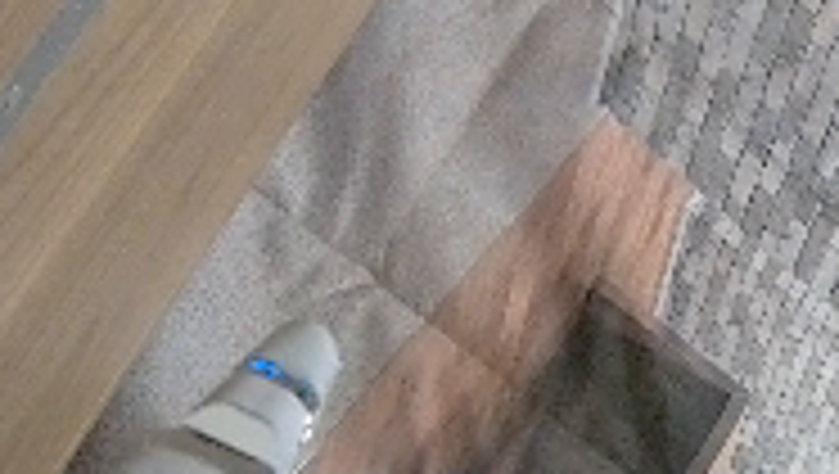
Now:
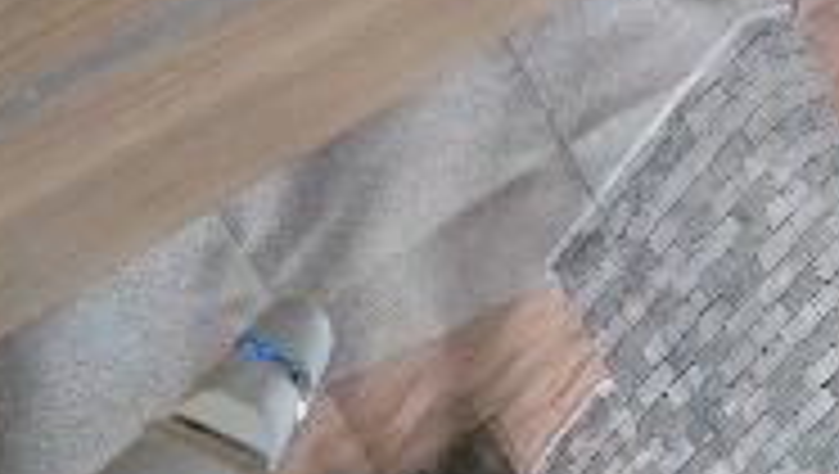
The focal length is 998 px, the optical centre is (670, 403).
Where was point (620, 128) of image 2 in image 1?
out of view
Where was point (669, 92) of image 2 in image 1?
out of view
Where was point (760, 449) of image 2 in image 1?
out of view
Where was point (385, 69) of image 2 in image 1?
out of view
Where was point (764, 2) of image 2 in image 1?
out of view
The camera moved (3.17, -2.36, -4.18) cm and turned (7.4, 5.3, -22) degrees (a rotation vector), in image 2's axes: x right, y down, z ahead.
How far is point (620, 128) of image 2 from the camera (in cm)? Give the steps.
In image 1: out of view, so can't triangulate
Depth by eye ≈ 71.4 cm
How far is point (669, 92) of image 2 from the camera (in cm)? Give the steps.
In image 1: out of view, so can't triangulate
Depth by eye ≈ 73.3 cm
